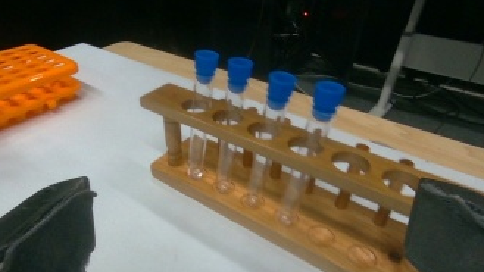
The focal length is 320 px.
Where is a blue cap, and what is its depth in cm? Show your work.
Pixel: (239, 65)
Edges: (240, 58), (240, 91)
Span in pixels = 91 - 58 = 33 px
True span ≈ 2.3 cm
Depth = focal length × true span / span in pixels = 320 × 2.3 / 33 = 22.3 cm
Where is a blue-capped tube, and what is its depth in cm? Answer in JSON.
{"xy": [330, 91], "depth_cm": 17.7}
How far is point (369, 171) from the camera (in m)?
0.19
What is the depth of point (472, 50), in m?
1.29
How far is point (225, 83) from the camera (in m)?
0.52
